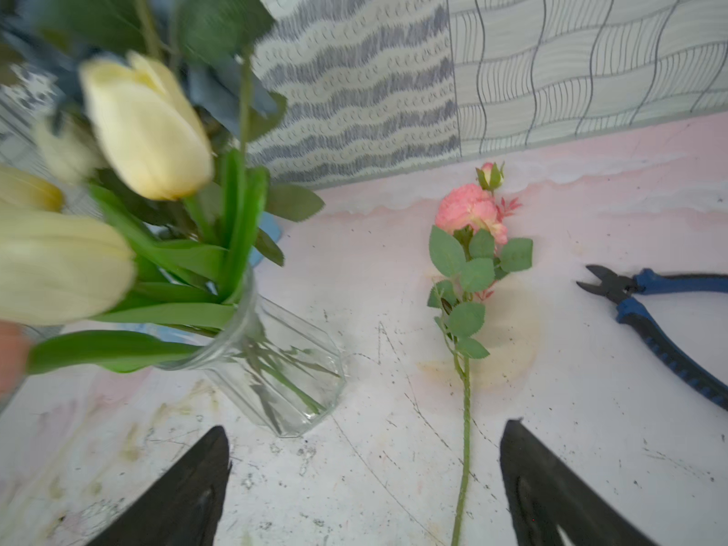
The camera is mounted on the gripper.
Question: Is it wrong to say that the bloom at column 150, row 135 sits right of the deeper pink rose at column 466, row 207 from the camera's point of view?
Answer: Yes.

Question: Trimming one side off the image so that the bloom is cut out, which side goes, the right or left?
Answer: Left.

Question: If a second camera were placed far out along the first camera's view direction, facing back at it, which object would it see as closer, the bloom or the deeper pink rose at column 466, row 207?
Answer: The deeper pink rose.

Question: In a depth map where nearer surfaces are rendered brighter, which of the deeper pink rose at column 466, row 207 or the bloom would appear brighter?
Answer: The bloom.

